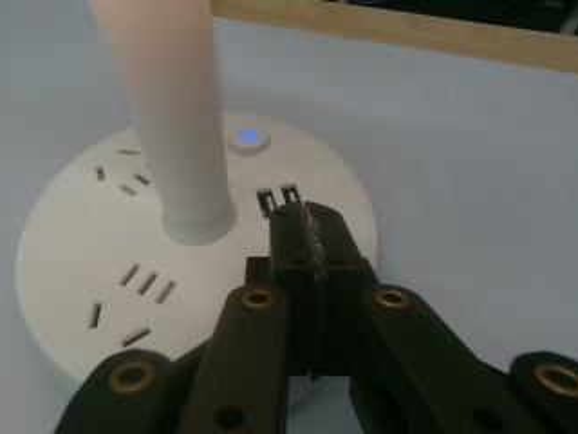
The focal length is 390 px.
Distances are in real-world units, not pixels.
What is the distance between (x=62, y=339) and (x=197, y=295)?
0.04 m

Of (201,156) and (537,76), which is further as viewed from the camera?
(537,76)

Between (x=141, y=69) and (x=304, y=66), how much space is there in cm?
18.4

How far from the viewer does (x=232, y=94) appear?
0.729 ft

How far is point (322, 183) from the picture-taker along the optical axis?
5.54 inches

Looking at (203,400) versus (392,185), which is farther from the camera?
(392,185)

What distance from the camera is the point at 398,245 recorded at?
0.17 meters

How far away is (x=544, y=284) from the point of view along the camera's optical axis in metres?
0.16

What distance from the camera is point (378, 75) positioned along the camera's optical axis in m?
0.24

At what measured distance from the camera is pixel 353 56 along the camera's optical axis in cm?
25.6

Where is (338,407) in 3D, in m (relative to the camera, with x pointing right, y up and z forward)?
(0.015, -0.057, 0.118)

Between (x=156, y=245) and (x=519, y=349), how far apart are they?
0.419ft

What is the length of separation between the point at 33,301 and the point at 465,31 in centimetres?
35.0

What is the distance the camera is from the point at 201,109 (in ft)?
0.29

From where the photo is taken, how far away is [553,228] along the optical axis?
17.4 cm

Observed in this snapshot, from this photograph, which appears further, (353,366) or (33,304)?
(33,304)

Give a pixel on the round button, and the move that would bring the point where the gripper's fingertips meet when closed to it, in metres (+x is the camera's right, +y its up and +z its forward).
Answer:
(248, 138), offset (-0.017, 0.037, 0.037)

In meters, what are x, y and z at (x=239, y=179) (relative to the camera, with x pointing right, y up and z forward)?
(-0.018, 0.013, 0.139)
